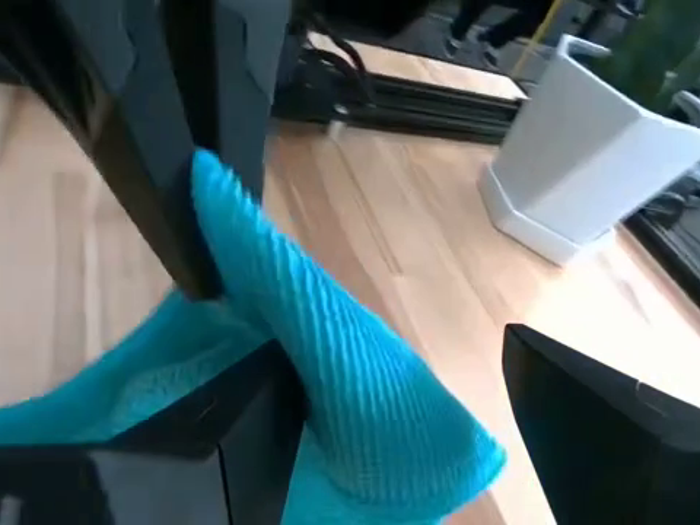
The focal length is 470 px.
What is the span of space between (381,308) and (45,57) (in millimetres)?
232

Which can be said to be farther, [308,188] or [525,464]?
[308,188]

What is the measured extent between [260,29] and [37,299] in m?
0.195

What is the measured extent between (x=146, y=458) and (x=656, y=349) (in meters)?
0.421

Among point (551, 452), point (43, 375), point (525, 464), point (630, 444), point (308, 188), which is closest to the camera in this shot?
point (630, 444)

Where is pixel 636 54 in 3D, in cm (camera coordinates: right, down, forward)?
(20.4, -14.8, 32.7)

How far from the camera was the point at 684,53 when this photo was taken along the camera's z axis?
307 millimetres

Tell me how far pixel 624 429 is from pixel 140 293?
231mm

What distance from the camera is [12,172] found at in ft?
0.874

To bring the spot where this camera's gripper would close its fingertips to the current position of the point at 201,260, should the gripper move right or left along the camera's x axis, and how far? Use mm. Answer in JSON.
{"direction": "left", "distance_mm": 42}

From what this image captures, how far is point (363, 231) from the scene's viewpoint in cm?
33.9

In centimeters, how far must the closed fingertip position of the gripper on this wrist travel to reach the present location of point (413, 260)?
23.0

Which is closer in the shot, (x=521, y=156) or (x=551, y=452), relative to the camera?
(x=551, y=452)

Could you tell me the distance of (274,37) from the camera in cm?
9.0

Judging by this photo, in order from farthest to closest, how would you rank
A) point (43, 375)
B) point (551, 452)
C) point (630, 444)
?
point (43, 375)
point (551, 452)
point (630, 444)

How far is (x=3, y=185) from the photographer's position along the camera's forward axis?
258 millimetres

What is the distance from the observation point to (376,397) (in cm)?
8.8

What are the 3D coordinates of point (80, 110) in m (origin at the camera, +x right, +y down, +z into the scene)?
(-0.047, -0.027, 0.085)

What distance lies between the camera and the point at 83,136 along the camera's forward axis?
0.286ft

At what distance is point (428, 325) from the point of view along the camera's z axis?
0.299 m

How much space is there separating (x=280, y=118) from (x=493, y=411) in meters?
0.272

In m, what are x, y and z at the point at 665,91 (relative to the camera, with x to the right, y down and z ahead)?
(0.224, -0.121, 0.325)

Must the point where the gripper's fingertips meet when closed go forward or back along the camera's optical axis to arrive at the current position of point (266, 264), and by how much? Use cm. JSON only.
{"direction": "back", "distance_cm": 2.7}

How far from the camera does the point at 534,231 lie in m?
0.385

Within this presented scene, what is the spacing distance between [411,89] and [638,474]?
480 millimetres

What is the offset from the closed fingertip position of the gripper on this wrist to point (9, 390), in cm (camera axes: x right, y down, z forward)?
(-15.1, 3.3, 8.5)

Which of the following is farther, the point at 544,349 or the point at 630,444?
the point at 544,349
